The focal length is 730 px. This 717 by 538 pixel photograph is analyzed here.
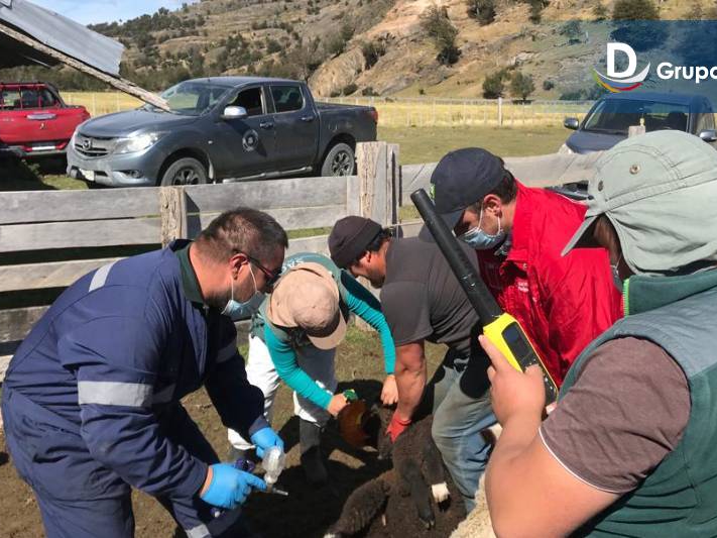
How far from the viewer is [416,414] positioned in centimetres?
444

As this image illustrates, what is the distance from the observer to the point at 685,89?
149 feet

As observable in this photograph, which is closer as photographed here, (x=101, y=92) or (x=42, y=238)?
(x=42, y=238)

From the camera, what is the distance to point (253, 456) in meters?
4.83

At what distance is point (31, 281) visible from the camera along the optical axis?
18.5ft

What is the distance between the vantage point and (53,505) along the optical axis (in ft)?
8.90

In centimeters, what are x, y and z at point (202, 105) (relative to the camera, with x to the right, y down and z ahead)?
(-242, -254, 1145)

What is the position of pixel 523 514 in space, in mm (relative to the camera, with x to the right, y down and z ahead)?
(318, 471, 1395)

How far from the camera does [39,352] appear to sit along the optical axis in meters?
2.64

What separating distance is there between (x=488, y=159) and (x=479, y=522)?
1749 mm

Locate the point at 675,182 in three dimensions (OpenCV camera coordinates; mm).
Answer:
(651, -178, 1481)

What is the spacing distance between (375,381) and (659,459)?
16.7ft

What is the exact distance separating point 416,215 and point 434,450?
7259mm

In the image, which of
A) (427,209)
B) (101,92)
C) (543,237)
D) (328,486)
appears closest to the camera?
(427,209)

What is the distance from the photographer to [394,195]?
6.86 metres

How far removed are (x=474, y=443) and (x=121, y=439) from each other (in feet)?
6.62

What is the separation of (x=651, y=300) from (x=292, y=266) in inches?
110

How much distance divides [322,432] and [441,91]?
5762 centimetres

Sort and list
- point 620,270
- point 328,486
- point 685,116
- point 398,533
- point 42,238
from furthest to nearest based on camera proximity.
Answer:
point 685,116
point 42,238
point 328,486
point 398,533
point 620,270

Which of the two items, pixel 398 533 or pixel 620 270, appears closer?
pixel 620 270

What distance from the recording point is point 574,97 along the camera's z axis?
166 feet

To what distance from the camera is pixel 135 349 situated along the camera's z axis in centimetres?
241

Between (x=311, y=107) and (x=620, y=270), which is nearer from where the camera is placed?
(x=620, y=270)
